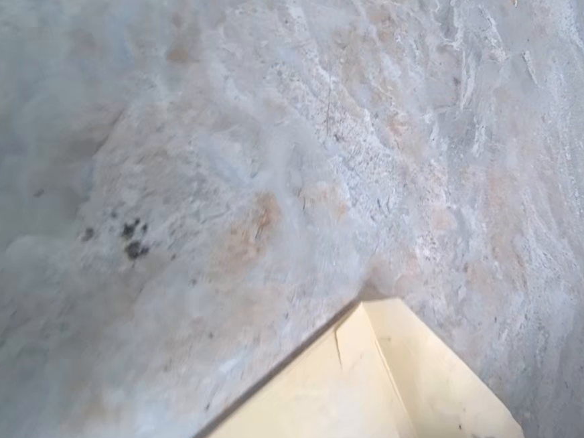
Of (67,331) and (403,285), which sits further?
(403,285)

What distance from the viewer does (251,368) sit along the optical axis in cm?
16.4

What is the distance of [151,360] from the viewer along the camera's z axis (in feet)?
0.49

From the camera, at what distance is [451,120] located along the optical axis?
228 mm

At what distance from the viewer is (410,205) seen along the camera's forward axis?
208mm

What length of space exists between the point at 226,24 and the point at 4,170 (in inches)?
3.28

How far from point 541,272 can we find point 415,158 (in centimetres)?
12.1

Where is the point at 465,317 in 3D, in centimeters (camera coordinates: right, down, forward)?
(9.1, 4.8, 22.2)

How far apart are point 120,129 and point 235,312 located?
0.220 feet

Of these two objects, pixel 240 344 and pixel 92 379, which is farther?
pixel 240 344

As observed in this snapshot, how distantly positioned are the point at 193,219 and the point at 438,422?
0.14m

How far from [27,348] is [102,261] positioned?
27mm

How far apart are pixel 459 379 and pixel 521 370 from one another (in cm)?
7.0

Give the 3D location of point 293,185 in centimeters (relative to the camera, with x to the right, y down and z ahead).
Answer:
(0.2, -1.2, 17.7)

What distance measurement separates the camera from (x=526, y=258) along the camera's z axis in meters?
0.25

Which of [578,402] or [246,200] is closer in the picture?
[246,200]

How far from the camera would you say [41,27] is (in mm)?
141

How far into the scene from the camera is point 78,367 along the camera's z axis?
0.14 metres

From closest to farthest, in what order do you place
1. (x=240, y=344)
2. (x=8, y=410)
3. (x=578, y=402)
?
(x=8, y=410)
(x=240, y=344)
(x=578, y=402)

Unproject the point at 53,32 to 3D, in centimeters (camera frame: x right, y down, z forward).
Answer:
(-6.8, -5.1, 14.2)

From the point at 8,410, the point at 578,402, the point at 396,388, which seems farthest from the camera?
the point at 578,402

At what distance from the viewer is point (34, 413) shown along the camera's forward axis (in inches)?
5.26

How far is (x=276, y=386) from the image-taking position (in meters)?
0.17
